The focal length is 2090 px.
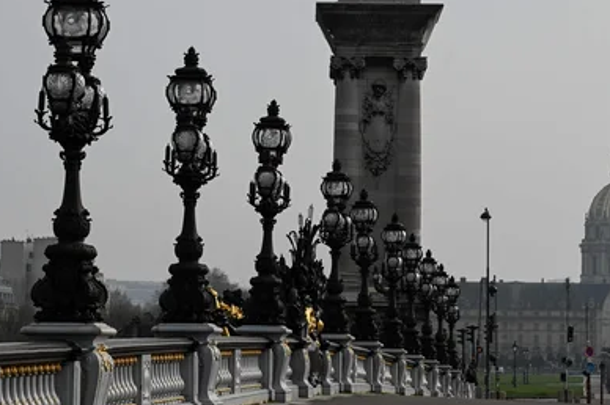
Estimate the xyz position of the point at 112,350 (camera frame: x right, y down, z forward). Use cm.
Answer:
(-206, 159, 2238)

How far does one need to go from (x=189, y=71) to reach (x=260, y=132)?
19.5 ft

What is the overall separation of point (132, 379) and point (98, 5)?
4634mm

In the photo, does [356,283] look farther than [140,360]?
Yes

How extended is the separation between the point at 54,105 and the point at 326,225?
2060cm

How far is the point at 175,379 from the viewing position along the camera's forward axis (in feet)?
87.8

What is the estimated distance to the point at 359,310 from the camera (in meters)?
50.9

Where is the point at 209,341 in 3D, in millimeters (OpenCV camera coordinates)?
(-1282, 1874, 28253)

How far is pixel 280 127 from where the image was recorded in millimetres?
34794

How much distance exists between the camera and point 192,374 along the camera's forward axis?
90.4ft

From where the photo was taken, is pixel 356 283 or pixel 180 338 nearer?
pixel 180 338

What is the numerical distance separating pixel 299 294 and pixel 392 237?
14.2m

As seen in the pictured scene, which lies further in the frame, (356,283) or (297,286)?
(356,283)

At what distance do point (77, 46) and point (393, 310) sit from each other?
36097 mm

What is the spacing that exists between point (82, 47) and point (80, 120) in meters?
0.89

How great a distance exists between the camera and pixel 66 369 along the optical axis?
2063 centimetres

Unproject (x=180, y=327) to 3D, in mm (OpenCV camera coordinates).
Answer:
(-1667, 1667, 27966)

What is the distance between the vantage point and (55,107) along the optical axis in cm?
2166

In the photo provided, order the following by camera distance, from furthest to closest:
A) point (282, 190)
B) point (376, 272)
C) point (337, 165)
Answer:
point (376, 272) → point (337, 165) → point (282, 190)

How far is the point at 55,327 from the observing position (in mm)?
20984

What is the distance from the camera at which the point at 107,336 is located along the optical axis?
21.8m

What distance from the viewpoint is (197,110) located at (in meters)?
28.8

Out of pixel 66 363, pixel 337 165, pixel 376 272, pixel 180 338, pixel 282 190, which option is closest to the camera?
pixel 66 363
